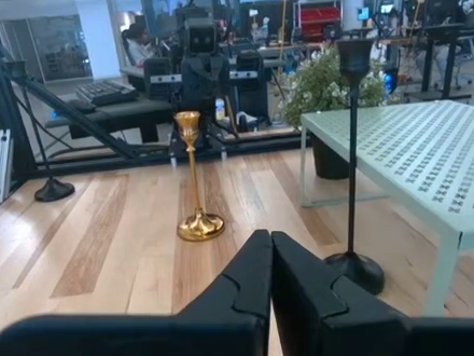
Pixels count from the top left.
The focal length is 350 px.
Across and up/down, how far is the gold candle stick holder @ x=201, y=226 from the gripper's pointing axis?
left 0.058 m, down 0.162 m
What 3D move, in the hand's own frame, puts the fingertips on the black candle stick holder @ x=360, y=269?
right 0.114 m, down 0.148 m, forward 0.206 m
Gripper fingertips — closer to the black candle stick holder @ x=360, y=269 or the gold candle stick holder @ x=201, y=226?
the black candle stick holder
